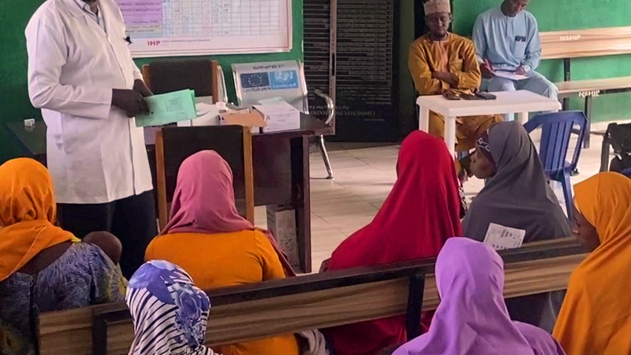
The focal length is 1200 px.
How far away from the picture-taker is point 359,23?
31.9ft

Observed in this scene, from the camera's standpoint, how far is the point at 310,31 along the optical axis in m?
9.53

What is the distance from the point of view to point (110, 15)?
5.13m

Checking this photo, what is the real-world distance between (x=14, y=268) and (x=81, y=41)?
165 cm

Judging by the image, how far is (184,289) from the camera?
2734 mm

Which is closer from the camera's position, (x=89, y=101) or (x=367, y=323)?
(x=367, y=323)

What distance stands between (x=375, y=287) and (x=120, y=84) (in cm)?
191

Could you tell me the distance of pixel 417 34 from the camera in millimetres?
9856

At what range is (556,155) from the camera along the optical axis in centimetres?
678

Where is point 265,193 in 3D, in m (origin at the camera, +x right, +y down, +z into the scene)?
(-0.26, 0.09, 6.49)

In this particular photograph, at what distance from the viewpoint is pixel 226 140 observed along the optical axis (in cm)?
618

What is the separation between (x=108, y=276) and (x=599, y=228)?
1475mm

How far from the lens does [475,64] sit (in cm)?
860

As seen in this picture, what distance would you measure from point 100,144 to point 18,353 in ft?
5.15

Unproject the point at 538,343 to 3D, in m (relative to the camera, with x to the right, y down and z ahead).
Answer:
(0.57, 0.42, 3.03)

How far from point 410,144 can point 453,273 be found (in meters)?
1.42

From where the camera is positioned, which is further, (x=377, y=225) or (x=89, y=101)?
(x=89, y=101)

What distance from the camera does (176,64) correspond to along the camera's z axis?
780cm

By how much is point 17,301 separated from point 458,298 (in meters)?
1.46

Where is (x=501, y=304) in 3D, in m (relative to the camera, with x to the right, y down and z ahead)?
(0.44, 0.30, 2.84)
